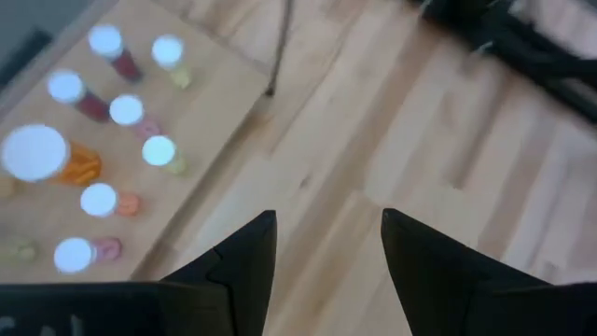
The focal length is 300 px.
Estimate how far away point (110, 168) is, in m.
0.30
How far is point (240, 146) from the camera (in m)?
0.38
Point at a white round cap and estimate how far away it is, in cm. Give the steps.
Position in the image: (100, 195)
Edges: (99, 183), (99, 217)
Size in the image = 217 - 183 = 34 px
Actual size: about 2.7 cm
Distance = focal length * actual size / size in the image = 300 * 2.7 / 34 = 23.8 cm
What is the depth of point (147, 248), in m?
0.30
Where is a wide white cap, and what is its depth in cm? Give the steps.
Position in the image: (127, 105)
Edges: (126, 94), (126, 125)
Size in the image = 125 - 94 = 31 px
Actual size: about 2.7 cm
Distance = focal length * actual size / size in the image = 300 * 2.7 / 31 = 26.1 cm
